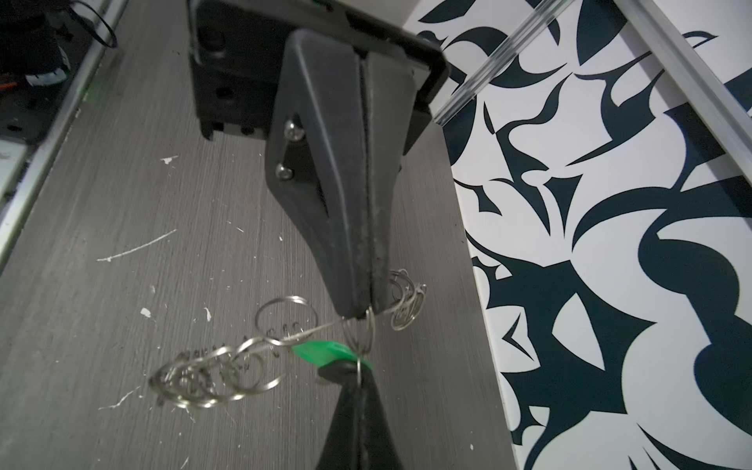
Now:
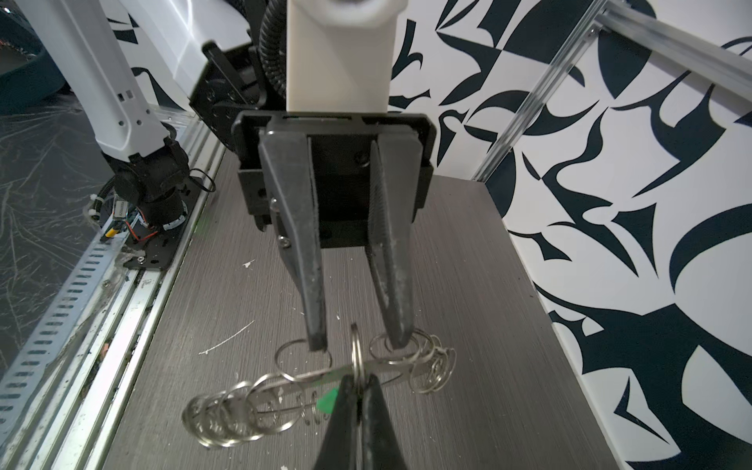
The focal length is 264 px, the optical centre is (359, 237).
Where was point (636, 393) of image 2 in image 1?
[521, 325]
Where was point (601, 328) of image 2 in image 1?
[509, 274]
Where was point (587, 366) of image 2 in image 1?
[491, 303]
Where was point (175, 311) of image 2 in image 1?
[57, 203]
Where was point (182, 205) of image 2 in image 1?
[60, 54]
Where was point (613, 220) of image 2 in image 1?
[545, 184]
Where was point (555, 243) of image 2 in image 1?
[492, 197]
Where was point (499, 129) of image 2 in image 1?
[469, 71]
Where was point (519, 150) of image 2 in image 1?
[481, 99]
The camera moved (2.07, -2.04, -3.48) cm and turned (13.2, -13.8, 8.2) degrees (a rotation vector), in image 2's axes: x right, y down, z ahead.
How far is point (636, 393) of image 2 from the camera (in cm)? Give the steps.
Match in image 1: (521, 325)
Lens distortion: small, but non-square pixels can throw off triangulation
Depth by eye ≈ 43.0 cm
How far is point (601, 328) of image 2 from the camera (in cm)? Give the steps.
Match in image 1: (509, 274)
Lens distortion: small
With the camera's turn undone = (509, 274) rotated by (-13.2, 13.8, -8.2) degrees = (632, 320)
Shift in x = 632 − 601 = 31 px
Pixels from centre = 632 − 359 = 273 px
Depth = (focal length × move right − pixels from centre × move ahead) ÷ shift = (264 × 2.07 − 273 × (-3.48)) ÷ 31 = (546.48 − (-950.04)) ÷ 31 = 1496.52 ÷ 31 = 48.3 cm
